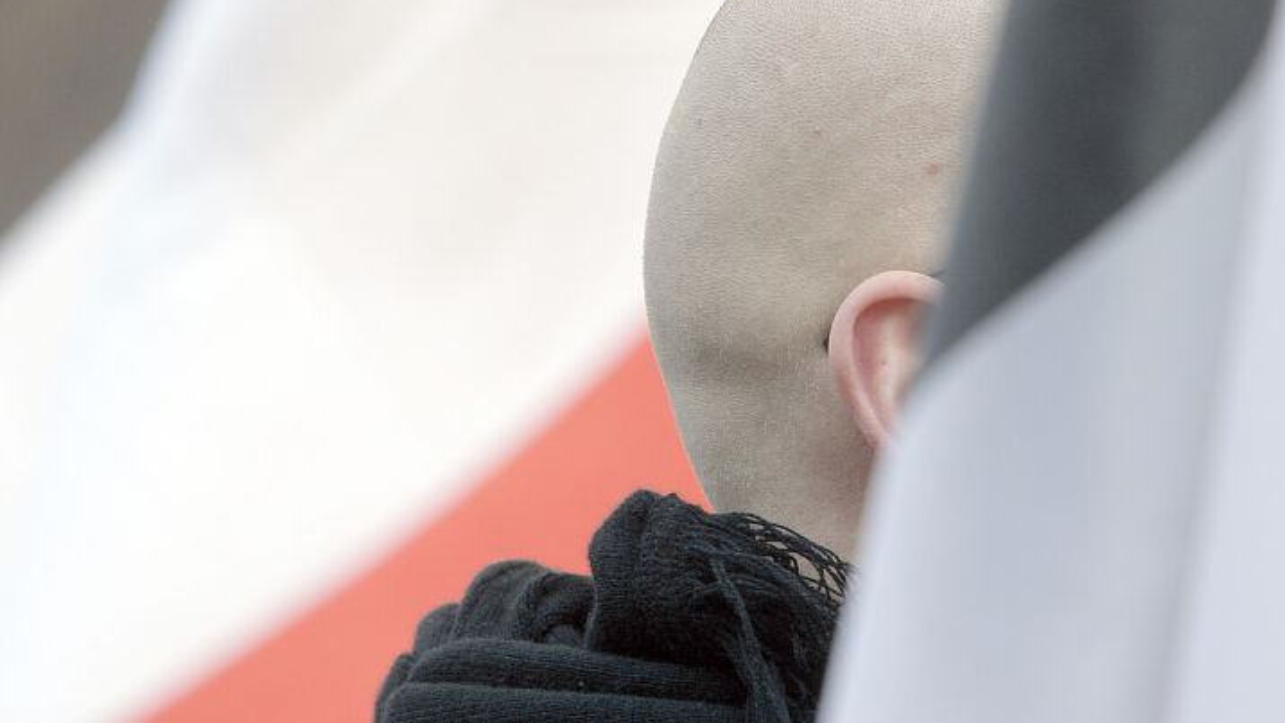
How far is the knitted scarf @ (636, 628) from me, looking through this camera?
[1] 378.6 centimetres [2] 115.7 centimetres [3] 209.3 centimetres [4] 64.0 centimetres
[2]
